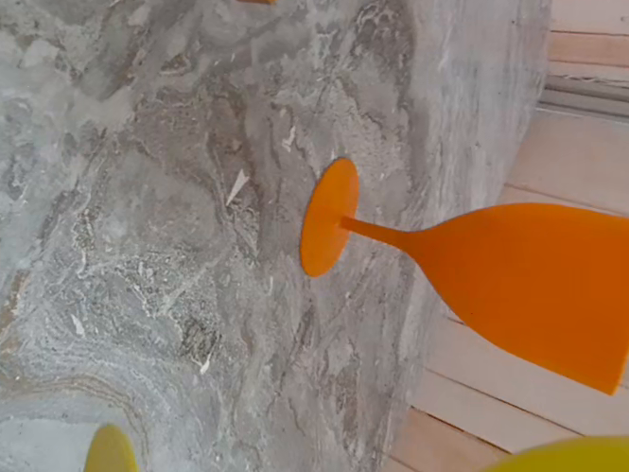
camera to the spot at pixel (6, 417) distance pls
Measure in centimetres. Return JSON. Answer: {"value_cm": 21.4}
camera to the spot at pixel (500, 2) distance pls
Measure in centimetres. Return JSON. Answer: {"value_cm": 63.2}
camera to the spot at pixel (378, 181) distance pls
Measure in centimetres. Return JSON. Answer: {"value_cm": 48.4}
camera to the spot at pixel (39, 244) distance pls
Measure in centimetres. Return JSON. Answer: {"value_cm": 20.6}
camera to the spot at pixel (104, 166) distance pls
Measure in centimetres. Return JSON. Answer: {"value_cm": 22.5}
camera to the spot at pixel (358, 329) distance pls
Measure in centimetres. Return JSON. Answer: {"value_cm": 54.2}
